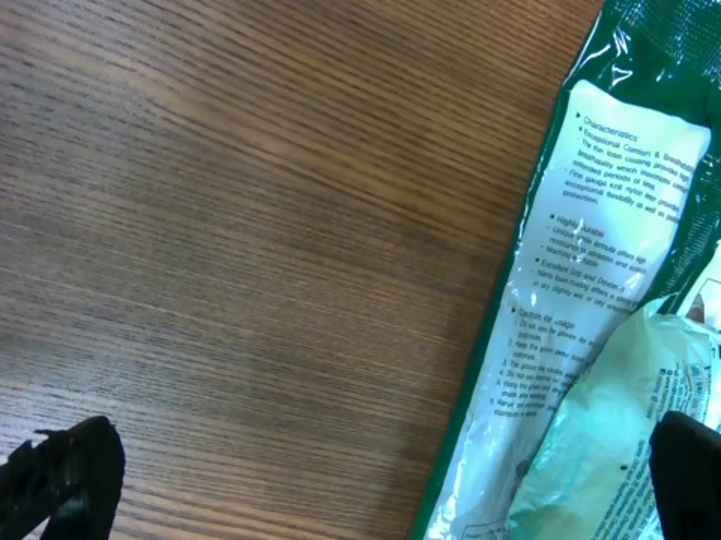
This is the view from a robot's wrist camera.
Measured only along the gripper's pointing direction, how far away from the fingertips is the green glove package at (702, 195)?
9.1 centimetres
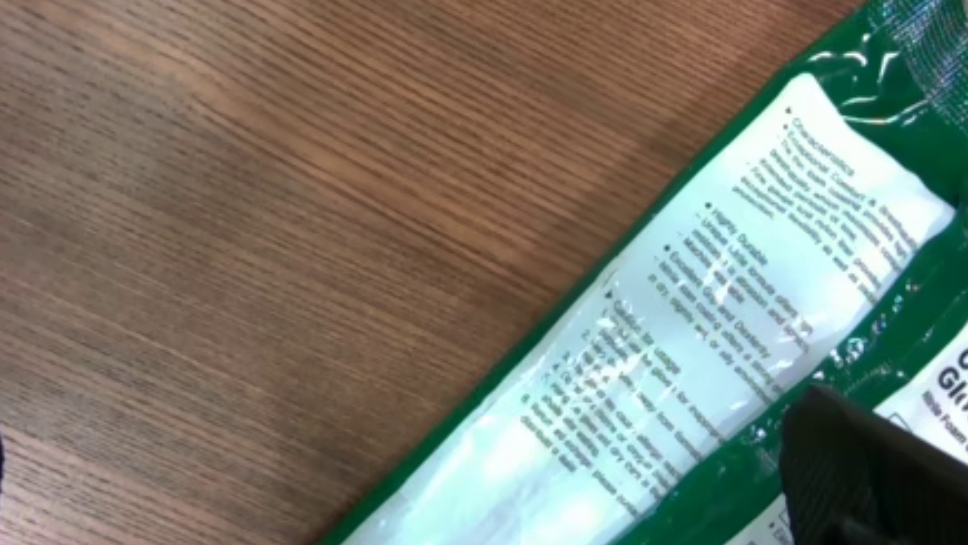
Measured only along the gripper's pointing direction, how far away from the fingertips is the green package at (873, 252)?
8.1 centimetres
